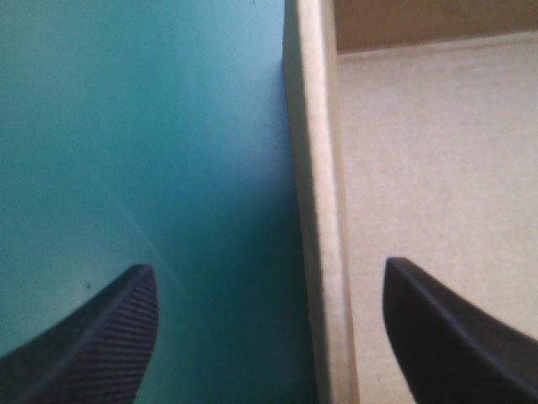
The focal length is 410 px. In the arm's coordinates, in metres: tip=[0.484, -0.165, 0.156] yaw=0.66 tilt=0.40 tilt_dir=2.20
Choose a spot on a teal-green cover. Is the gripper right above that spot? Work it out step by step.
Teal-green cover: at (146, 153)
Going straight down, the gripper lands at: (268, 255)
Gap right in the picture ≈ -0.055 m
Gap up in the picture ≈ 0.049 m
Picture right, in the arm's axes = (cos(yaw), sin(yaw)) = (cos(0.66), sin(0.66)) = (0.790, 0.613)
Picture up, in the arm's axes = (-sin(yaw), cos(yaw)) = (-0.613, 0.790)
Move = gap right × picture right + gap up × picture up = -0.055 × (0.790, 0.613) + 0.049 × (-0.613, 0.790) = (-0.073, 0.005) m
New position = tip + move = (0.484, -0.165) + (-0.073, 0.005) = (0.411, -0.160) m
Distance to move = √((-0.073)² + 0.005²) = 0.073 m
Lined up (within 0.02 m)? 0.073 ≥ 0.02, so no
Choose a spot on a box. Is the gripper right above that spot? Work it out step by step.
Box: at (412, 94)
Going straight down, the gripper lands at: (268, 255)
Gap right in the picture ≈ 0.066 m
Gap up in the picture ≈ 0.070 m
Picture right, in the arm's axes = (cos(yaw), sin(yaw)) = (cos(0.66), sin(0.66)) = (0.790, 0.613)
Picture up, in the arm's axes = (-sin(yaw), cos(yaw)) = (-0.613, 0.790)
Move = gap right × picture right + gap up × picture up = 0.066 × (0.790, 0.613) + 0.070 × (-0.613, 0.790) = (0.009, 0.096) m
New position = tip + move = (0.484, -0.165) + (0.009, 0.096) = (0.493, -0.069) m
Distance to move = √(0.009² + 0.096²) = 0.096 m
Lined up (within 0.02 m)? 0.096 ≥ 0.02, so no
